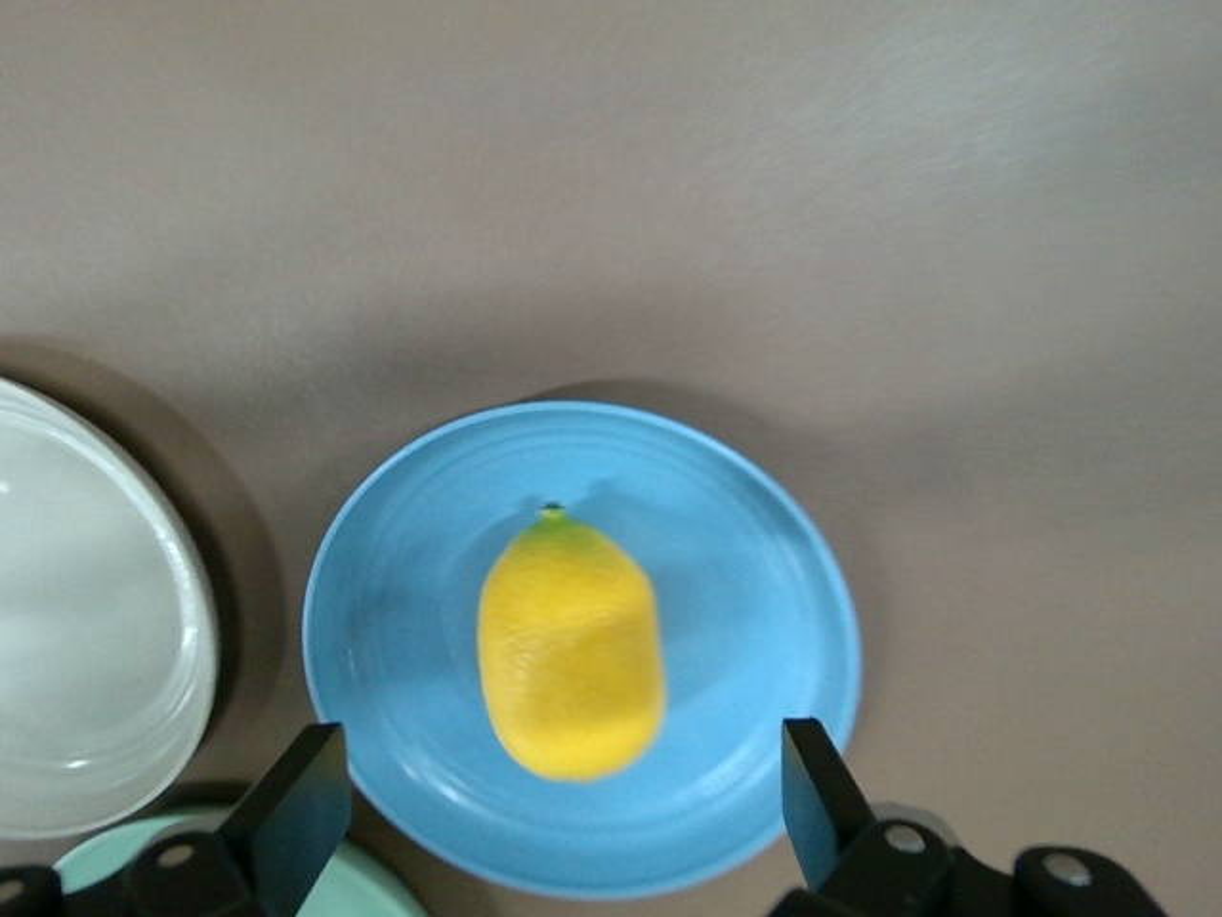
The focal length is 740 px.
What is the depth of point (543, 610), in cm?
22.1
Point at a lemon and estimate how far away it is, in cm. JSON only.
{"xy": [569, 650], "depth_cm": 21.8}
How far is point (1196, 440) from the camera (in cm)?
24.7
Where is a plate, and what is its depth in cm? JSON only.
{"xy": [764, 595], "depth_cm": 26.6}
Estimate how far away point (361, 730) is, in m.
0.290
